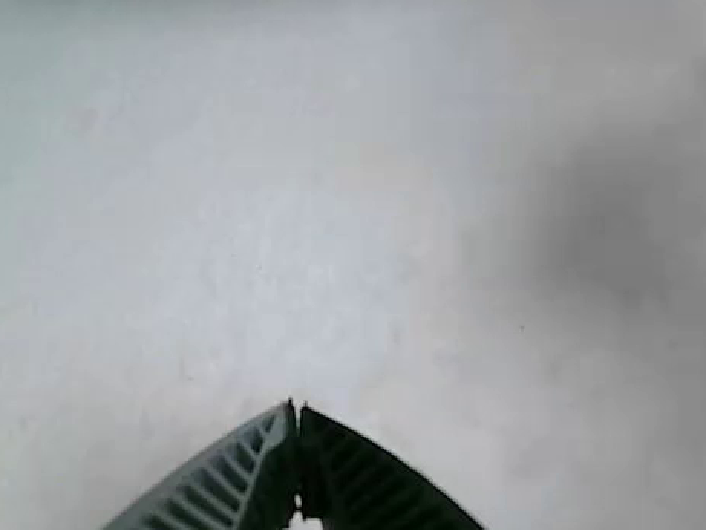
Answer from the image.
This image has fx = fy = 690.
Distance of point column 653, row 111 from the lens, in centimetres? 25.8
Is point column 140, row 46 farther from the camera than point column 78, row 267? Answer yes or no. Yes.
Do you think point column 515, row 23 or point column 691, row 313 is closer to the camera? point column 691, row 313
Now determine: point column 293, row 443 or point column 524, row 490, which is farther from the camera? point column 524, row 490
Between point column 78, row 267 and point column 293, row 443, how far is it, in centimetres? 19.3
